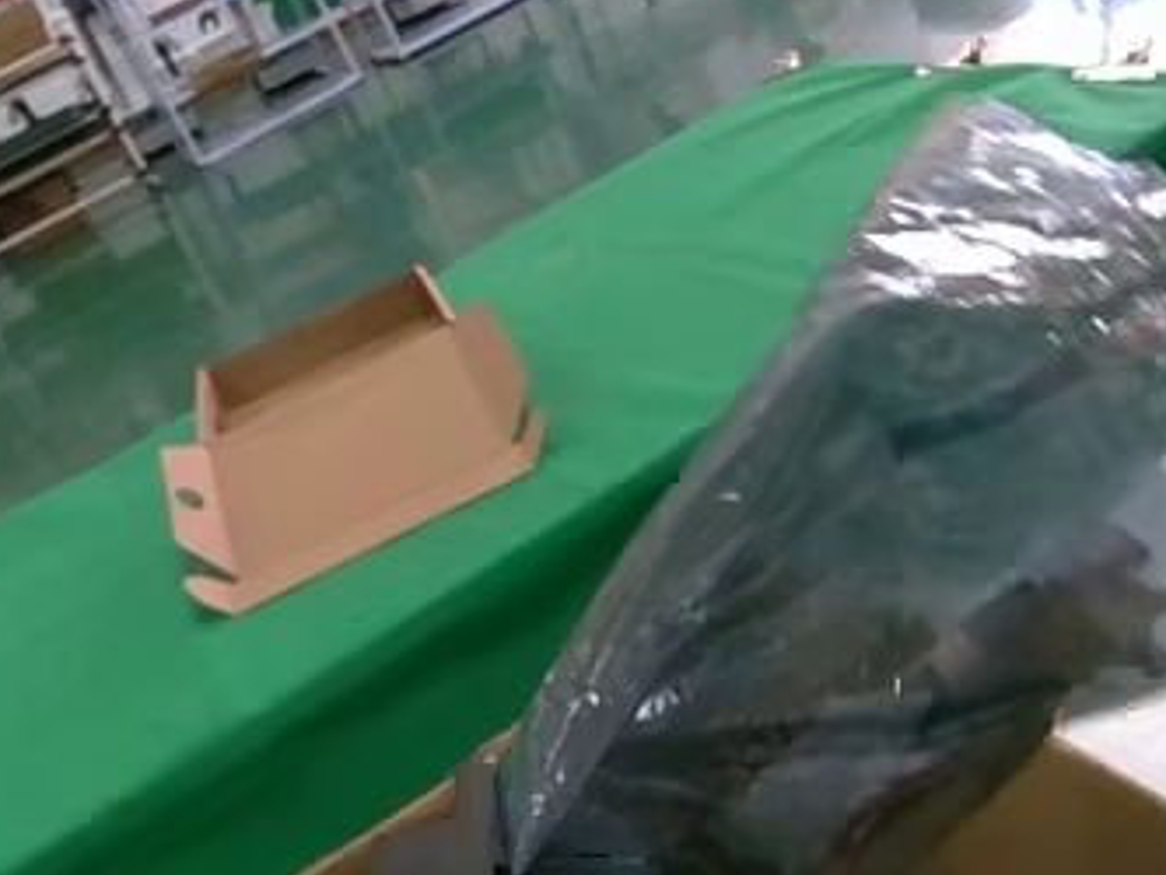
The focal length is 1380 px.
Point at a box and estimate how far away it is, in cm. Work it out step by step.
Location: (372, 418)
Opposite edges: (172, 516), (511, 349)
Apparent size = sqrt((511 - 172)^2 + (516 - 349)^2) = 378 px
Actual size ≈ 29.4 cm
Distance from the camera = focal length * actual size / apparent size = 1380 * 29.4 / 378 = 107.3 cm
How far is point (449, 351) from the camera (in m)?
1.182
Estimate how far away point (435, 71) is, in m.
6.653
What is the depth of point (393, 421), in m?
1.132
